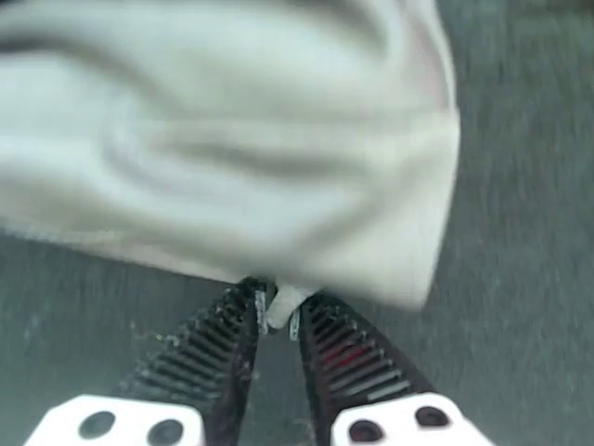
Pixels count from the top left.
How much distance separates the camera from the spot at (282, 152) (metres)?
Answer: around 0.129 m
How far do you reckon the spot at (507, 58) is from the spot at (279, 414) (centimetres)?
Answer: around 17.0 cm
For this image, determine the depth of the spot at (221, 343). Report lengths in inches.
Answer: around 3.9 in
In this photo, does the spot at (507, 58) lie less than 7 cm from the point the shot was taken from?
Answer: no
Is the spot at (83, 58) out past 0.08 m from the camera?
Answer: yes
